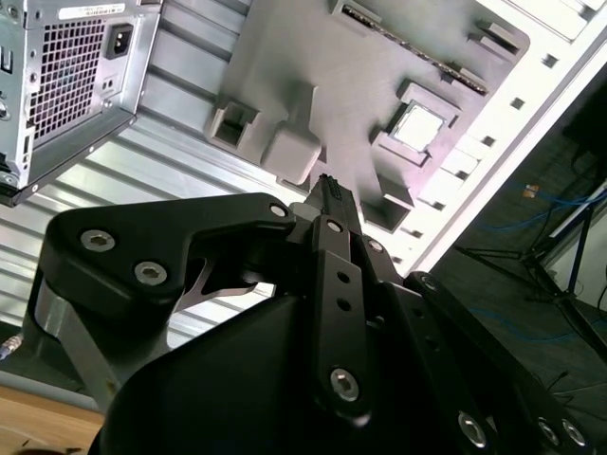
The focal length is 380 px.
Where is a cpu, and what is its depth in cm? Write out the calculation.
Location: (416, 128)
Edges: (406, 144), (427, 109)
Span in the image = √((427 - 406)² + (144 - 109)²) = 41 px
Real span ≈ 3.4 cm
Distance = focal length · real span / span in the image = 380 · 3.4 / 41 = 31.5 cm
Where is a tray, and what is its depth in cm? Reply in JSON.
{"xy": [313, 57], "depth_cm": 31.9}
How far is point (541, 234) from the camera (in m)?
1.381
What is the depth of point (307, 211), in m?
0.141
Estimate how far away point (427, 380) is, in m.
0.075
